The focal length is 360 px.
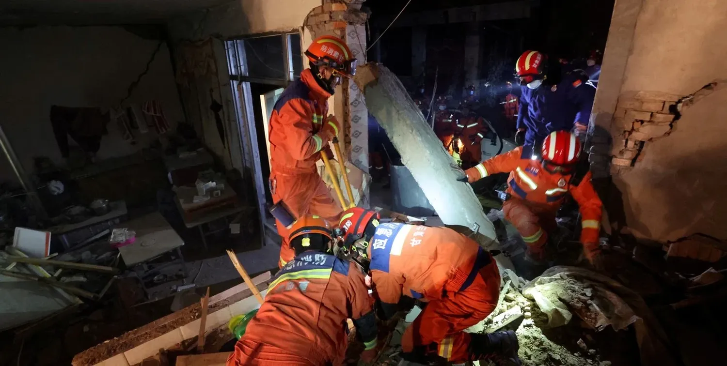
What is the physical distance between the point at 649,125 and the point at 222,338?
402 cm

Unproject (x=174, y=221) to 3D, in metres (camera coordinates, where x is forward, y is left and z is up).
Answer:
(7.10, 3.77, -0.78)

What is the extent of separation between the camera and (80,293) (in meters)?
4.50

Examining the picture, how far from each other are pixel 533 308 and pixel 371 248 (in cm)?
149

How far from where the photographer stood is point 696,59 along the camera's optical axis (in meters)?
2.68

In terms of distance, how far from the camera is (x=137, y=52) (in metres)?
7.66

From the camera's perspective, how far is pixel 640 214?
3336mm

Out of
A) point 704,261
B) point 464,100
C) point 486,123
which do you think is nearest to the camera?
point 704,261

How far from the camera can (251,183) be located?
6.39 metres

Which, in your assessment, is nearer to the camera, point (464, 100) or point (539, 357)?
point (539, 357)

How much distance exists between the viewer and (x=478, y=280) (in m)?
2.14

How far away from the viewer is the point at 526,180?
140 inches

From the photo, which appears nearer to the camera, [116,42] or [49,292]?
[49,292]

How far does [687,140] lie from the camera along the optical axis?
292cm

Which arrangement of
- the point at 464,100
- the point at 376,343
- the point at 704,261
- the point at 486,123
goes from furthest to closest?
the point at 464,100 → the point at 486,123 → the point at 704,261 → the point at 376,343

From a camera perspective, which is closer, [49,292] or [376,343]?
[376,343]

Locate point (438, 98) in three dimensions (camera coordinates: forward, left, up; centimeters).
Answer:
(968, -204, 232)

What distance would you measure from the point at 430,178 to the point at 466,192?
38cm

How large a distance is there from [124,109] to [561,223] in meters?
8.60

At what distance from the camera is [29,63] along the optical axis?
6.68 m

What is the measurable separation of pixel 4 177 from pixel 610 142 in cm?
956

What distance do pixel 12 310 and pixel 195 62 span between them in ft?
15.3

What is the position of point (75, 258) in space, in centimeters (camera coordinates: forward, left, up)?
(509, 413, -109)
